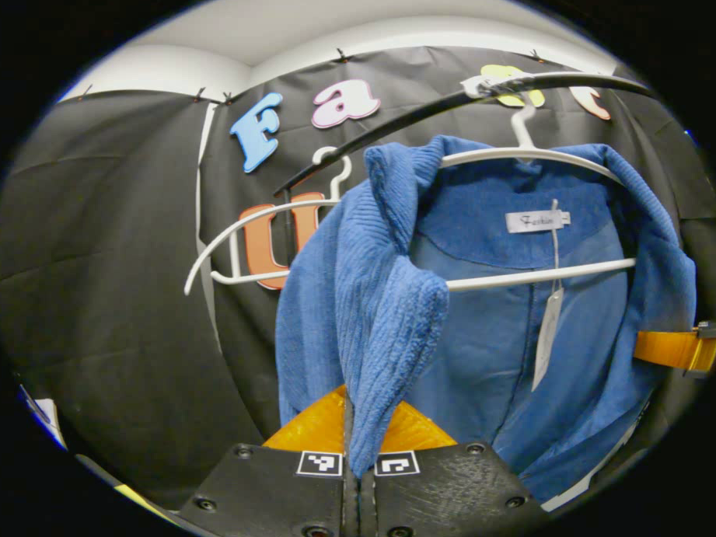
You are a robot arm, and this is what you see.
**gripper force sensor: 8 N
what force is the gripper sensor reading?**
the gripper force sensor reads 8 N.

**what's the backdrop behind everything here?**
black sheeting hung on the wall

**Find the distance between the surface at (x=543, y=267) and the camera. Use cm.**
12.8

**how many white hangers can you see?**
two white hangers

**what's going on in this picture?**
a gripper with orange fingertips is up against a blue garment on a hanger, with colorful letters on a black backdrop behind it.

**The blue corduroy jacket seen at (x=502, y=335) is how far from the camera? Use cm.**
14.8

